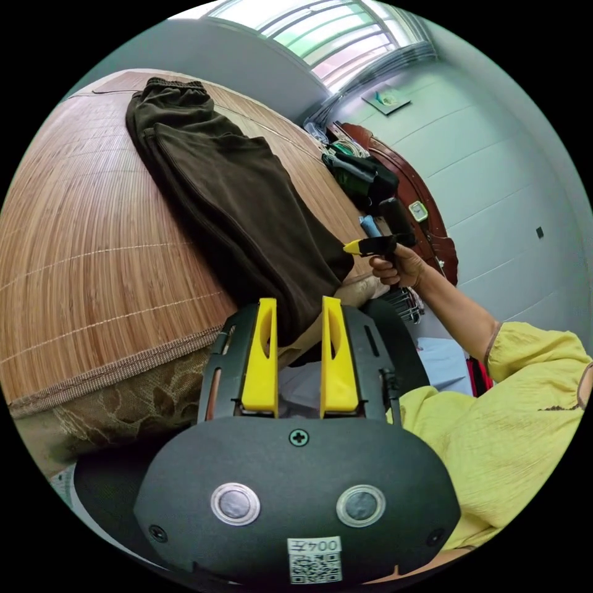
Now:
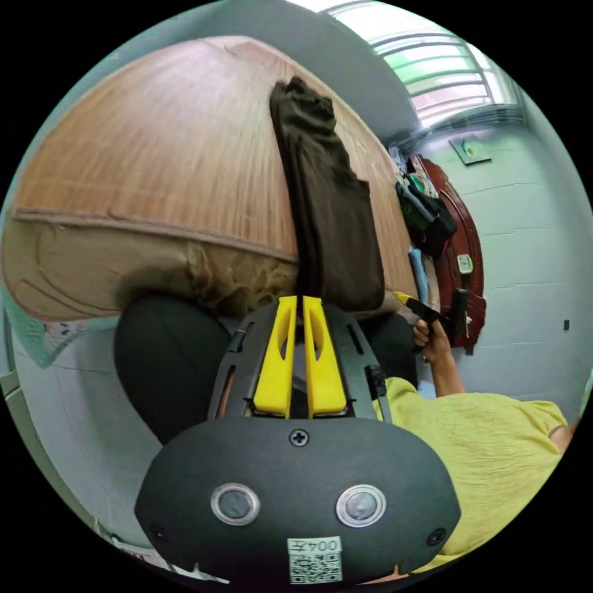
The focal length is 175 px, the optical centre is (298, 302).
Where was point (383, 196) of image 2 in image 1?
[312, 173]
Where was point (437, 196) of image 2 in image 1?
[368, 154]
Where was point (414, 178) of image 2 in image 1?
[339, 145]
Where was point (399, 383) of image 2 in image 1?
[412, 402]
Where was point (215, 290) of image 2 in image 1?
[119, 437]
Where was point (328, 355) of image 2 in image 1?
moved
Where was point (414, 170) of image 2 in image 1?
[337, 138]
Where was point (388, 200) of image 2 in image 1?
[318, 176]
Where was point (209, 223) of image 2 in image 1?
[52, 369]
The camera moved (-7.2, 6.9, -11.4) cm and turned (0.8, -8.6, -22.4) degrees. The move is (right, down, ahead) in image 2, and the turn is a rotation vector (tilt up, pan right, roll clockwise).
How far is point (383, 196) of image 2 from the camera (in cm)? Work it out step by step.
In image 1: (312, 173)
Lens distortion: too large to triangulate
Estimated depth ≈ 71.1 cm
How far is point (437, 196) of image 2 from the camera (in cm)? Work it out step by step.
In image 1: (368, 154)
Lens distortion: too large to triangulate
Estimated depth ≈ 102.9 cm
